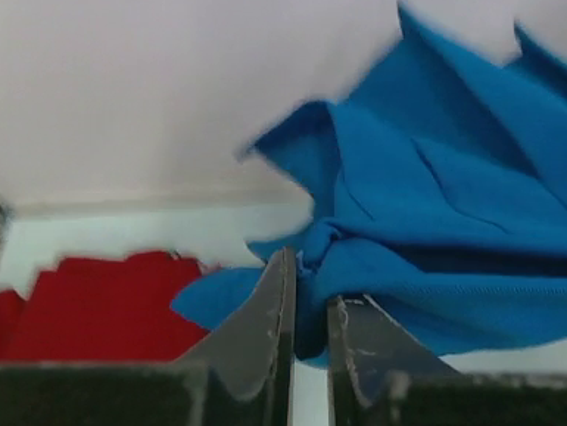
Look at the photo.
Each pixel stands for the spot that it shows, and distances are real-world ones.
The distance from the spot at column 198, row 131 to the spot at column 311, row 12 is 195 millimetres.
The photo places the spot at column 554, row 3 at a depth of 534 millimetres.
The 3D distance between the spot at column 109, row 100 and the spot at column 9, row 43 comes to 106 millimetres.
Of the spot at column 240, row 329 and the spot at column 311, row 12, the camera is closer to the spot at column 240, row 329.
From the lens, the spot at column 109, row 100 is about 612 millimetres away.
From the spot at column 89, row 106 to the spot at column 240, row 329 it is 572 millimetres.
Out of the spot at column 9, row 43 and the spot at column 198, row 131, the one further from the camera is the spot at column 198, row 131.
